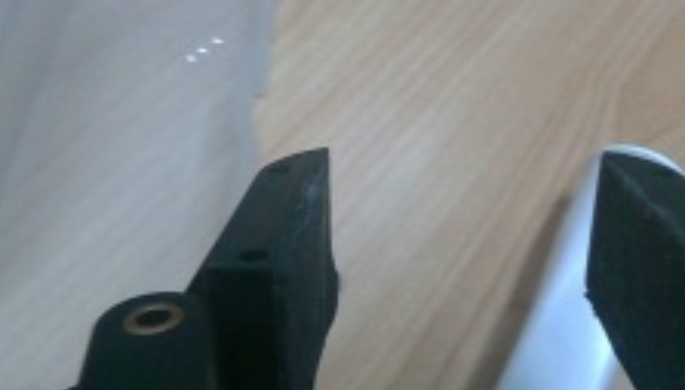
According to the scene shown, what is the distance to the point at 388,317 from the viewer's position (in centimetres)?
15.8

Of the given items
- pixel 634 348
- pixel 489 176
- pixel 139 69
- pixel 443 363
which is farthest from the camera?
pixel 139 69

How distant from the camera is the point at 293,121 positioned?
19.4 centimetres

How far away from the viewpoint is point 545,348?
0.14 meters

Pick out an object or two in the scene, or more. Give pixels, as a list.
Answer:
- clear box [29,105]

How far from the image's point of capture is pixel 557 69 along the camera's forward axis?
200 millimetres

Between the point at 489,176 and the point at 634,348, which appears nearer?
the point at 634,348

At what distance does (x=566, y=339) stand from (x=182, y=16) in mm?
158

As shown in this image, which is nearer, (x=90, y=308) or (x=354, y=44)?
(x=90, y=308)

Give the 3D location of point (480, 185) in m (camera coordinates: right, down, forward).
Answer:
(0.037, -0.003, 0.177)

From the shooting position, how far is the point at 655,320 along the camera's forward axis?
0.08m

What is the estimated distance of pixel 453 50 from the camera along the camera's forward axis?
0.679 ft

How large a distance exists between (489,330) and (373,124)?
0.07 metres

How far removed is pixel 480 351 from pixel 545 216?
4.2 cm

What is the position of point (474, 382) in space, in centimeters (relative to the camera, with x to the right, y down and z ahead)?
(3.0, 4.2, 14.8)

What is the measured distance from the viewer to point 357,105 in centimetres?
19.6

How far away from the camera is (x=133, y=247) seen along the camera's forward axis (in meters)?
0.17
